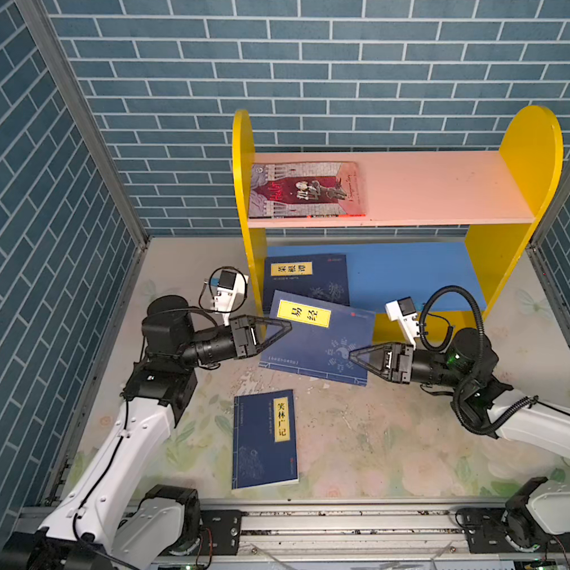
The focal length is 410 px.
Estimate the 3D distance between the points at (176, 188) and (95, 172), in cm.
19.9
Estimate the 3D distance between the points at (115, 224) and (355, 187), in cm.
76.7
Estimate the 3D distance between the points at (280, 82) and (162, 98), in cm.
27.9
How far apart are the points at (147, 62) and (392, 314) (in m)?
0.751
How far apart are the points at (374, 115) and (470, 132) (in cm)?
25.4
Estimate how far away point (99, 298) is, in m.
1.061
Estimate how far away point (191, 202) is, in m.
1.186
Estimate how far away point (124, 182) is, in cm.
113.5
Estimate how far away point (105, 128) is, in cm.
102.0
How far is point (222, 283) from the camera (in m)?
0.683
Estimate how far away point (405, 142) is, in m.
1.044
